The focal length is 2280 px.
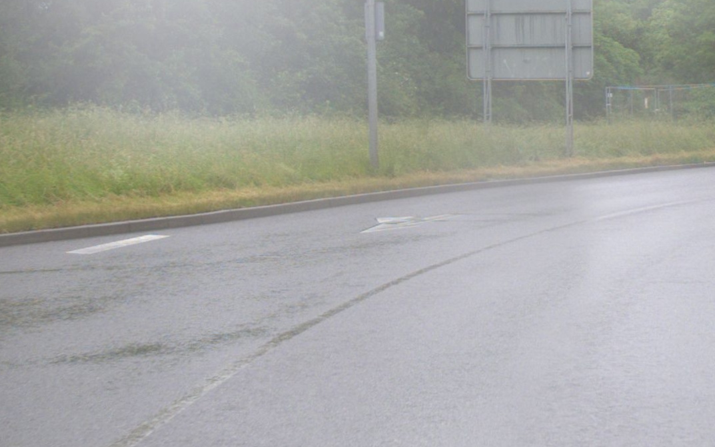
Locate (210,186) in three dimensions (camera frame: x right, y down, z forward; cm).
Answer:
(-199, -51, 3114)

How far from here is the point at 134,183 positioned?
2896 centimetres

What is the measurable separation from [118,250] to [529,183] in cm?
1998

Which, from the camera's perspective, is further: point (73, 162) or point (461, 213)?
point (461, 213)

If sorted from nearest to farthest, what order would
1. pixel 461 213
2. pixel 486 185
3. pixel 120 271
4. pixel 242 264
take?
1. pixel 120 271
2. pixel 242 264
3. pixel 461 213
4. pixel 486 185

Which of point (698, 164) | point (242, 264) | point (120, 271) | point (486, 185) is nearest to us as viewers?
point (120, 271)

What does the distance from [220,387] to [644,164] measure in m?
38.6

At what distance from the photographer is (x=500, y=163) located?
44.5 meters

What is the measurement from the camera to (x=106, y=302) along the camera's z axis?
17628mm

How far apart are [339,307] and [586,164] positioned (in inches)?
1180

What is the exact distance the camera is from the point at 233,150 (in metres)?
37.4

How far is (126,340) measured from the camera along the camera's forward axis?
591 inches

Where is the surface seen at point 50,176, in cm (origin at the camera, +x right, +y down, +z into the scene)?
(-361, -55, 2695)

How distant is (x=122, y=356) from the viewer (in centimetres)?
1397

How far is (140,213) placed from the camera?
85.7 ft

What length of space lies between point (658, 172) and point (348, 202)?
19.2 metres

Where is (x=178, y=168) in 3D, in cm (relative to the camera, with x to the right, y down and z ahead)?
(-240, -73, 3074)

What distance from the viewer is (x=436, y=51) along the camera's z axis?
74953 millimetres

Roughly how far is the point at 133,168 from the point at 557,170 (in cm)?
1646

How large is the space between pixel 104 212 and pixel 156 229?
0.90 m

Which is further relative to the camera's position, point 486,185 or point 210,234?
point 486,185

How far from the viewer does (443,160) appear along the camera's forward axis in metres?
41.8

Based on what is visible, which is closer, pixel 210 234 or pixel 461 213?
pixel 210 234
